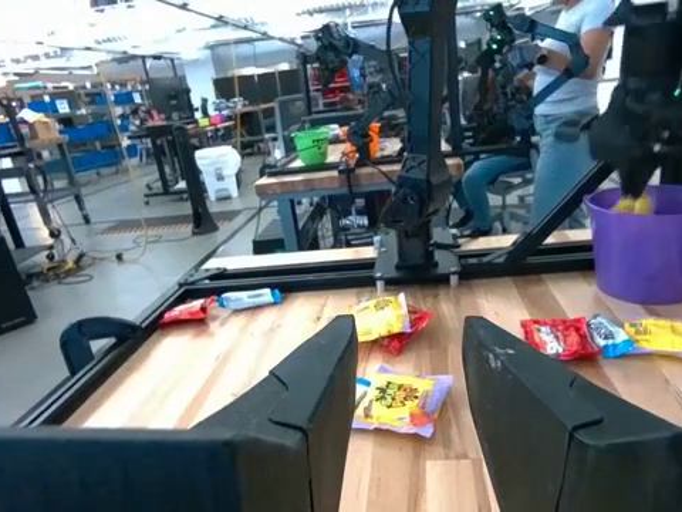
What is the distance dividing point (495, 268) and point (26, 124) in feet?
17.178

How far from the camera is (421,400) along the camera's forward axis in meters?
0.406

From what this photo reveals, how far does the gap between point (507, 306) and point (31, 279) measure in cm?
414.2

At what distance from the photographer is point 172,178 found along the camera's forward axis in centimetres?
588.6

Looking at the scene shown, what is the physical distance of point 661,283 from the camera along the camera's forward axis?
1.659 ft

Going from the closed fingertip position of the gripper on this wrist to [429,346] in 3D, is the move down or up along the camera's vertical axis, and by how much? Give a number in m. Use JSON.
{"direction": "down", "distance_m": 0.082}

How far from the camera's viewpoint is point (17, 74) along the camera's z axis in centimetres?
459.6

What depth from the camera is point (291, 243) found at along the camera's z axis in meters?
1.859

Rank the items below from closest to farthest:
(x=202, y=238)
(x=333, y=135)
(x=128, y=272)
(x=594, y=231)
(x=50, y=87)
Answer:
1. (x=594, y=231)
2. (x=333, y=135)
3. (x=128, y=272)
4. (x=202, y=238)
5. (x=50, y=87)

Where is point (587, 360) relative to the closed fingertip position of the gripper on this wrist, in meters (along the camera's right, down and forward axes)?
(0.231, 0.085, 0.336)

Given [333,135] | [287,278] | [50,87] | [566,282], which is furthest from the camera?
[50,87]

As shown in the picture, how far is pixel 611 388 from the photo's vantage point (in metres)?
0.401

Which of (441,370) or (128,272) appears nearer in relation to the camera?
(441,370)

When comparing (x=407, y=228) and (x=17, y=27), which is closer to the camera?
(x=407, y=228)

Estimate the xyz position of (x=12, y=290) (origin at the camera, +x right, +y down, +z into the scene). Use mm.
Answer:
(-2057, 219, 3007)

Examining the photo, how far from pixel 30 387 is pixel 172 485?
2.774 meters

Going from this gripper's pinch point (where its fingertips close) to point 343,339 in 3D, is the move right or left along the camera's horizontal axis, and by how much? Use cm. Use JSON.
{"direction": "left", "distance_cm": 1.7}

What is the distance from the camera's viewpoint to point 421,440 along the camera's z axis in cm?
38.1

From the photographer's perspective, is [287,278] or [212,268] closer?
[287,278]

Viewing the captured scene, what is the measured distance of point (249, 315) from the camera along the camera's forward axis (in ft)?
2.173

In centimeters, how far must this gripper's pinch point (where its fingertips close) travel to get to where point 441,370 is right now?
38.6

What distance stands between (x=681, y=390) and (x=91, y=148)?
5.868 meters

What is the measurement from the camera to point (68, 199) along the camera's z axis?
599.8 centimetres

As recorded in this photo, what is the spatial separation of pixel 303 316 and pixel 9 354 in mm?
2762

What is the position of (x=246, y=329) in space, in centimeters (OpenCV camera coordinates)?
(-12.5, 9.8, 62.4)

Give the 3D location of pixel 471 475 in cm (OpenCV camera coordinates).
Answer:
(9.8, 16.5, 33.8)

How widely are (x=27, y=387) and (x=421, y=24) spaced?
2544 mm
